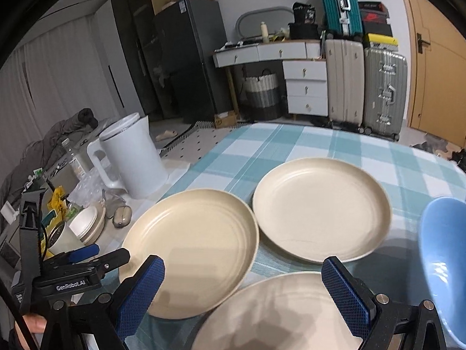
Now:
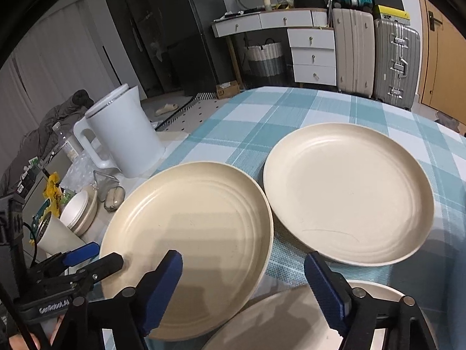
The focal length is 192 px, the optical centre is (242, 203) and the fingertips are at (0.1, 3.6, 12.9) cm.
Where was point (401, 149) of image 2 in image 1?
[368, 177]
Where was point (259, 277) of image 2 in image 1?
[244, 274]
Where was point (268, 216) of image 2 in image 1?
[255, 231]
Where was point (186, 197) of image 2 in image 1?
[192, 216]
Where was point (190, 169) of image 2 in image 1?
[193, 195]
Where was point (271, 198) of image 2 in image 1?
[258, 217]
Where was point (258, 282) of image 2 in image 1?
[243, 278]
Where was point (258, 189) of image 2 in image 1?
[248, 210]
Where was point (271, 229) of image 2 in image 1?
[257, 240]
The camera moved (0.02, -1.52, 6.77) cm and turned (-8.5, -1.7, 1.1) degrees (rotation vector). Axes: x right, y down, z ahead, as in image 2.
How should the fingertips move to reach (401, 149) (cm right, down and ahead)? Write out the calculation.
In image 1: (368, 177)
Lens distortion: too large to triangulate
Depth ≈ 19.1 cm
Right of the camera ≈ 22.3 cm
Down from the camera ≈ -7.5 cm
Offset = (right, down, depth) - fingertips = (22.3, -7.5, 19.1) - (0.1, 3.6, 12.9) = (22.2, -11.1, 6.2) cm
Between the fingers? no
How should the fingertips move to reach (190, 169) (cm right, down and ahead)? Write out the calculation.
In image 1: (193, 195)
Lens distortion: too large to triangulate
Depth ≈ 25.9 cm
Right of the camera ≈ -7.3 cm
Down from the camera ≈ -4.7 cm
Offset = (right, down, depth) - fingertips = (-7.3, -4.7, 25.9) - (0.1, 3.6, 12.9) = (-7.4, -8.3, 13.0) cm
Between the fingers? no
